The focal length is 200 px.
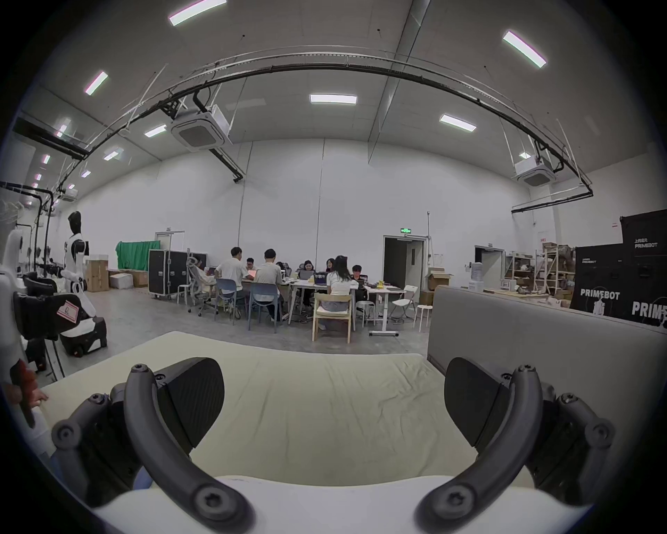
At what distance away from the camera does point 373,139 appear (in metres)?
5.06

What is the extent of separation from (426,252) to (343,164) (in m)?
4.01

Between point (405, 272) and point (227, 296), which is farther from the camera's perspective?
point (405, 272)

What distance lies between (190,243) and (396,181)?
295.41 inches

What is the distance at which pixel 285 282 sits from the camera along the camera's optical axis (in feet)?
11.57

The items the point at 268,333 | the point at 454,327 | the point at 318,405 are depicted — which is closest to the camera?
the point at 318,405

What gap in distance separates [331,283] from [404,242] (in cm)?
485.7

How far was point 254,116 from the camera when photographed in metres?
4.53

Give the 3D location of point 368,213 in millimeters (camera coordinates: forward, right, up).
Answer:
(6037, 1104, 1679)

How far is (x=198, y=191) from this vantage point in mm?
5825

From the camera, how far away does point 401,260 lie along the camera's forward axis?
6846 mm

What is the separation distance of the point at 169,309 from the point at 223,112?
18.062ft

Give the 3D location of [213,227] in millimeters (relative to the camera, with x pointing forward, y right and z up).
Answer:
(5874, -4072, 1364)

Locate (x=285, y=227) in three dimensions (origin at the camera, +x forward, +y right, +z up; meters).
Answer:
(5.956, -1.502, 1.234)

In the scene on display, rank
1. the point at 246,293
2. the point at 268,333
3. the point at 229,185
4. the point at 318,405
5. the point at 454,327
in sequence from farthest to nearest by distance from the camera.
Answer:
the point at 229,185 → the point at 246,293 → the point at 268,333 → the point at 454,327 → the point at 318,405

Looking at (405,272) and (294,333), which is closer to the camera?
(294,333)

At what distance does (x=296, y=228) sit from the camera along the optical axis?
5.97 meters

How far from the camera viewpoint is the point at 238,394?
72.1cm

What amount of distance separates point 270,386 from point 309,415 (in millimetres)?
278

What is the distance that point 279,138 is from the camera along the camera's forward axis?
19.302 feet

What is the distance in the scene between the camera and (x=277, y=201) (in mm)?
5941

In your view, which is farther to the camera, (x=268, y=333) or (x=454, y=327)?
(x=268, y=333)

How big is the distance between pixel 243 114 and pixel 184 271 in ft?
16.23
